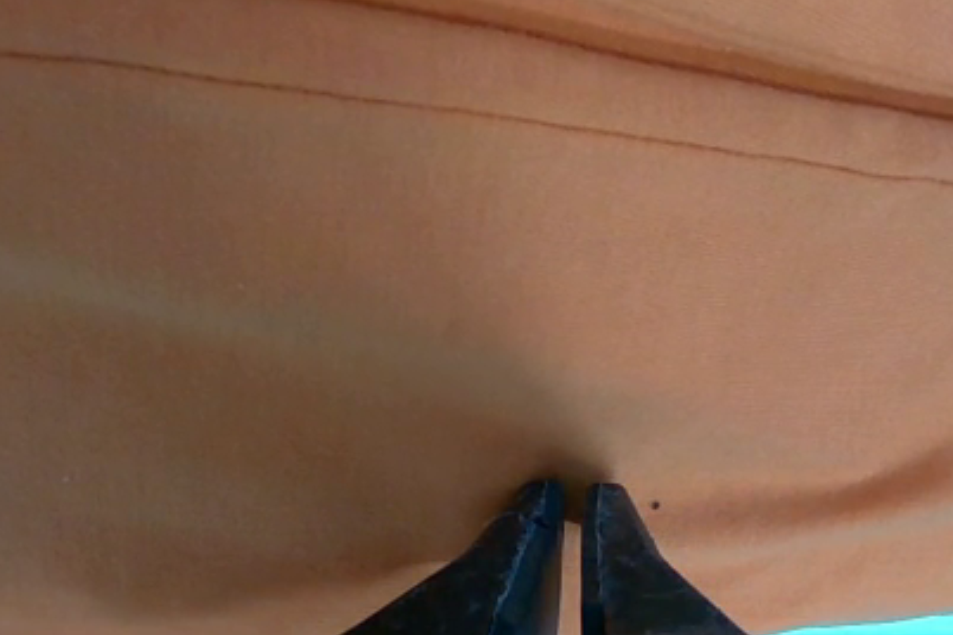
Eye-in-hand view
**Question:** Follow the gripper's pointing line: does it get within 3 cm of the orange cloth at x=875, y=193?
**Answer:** Nope

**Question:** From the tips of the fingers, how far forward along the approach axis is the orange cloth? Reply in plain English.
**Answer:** 2.5 cm in the pointing direction.

